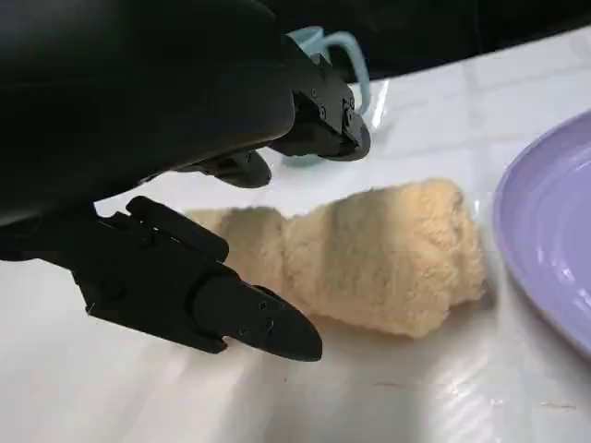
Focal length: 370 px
Query: what depth is point (516,223) at
Result: Point (516,223) has a depth from the camera of 17 centimeters.
Query: Camera distance of point (162,197)?
Result: The depth of point (162,197) is 43 centimeters.
Query: Find the distance between point (203,369) and point (310,285).
Result: The distance of point (203,369) from point (310,285) is about 9 centimeters.
Query: Less than 20 centimeters from the camera: is that where point (394,428) is? Return a boolean.
Result: true
Query: Which is more close to camera, point (203,369) or point (310,285)?
Result: Checking point (203,369) against point (310,285), the one with less depth is point (310,285).
Query: Say whether point (286,180) is located less than 20 centimeters from the camera that shot this. Return a boolean.
Result: false
Query: Report the depth value at point (43,400).
Result: Measured from the camera, point (43,400) is 23 centimeters away.
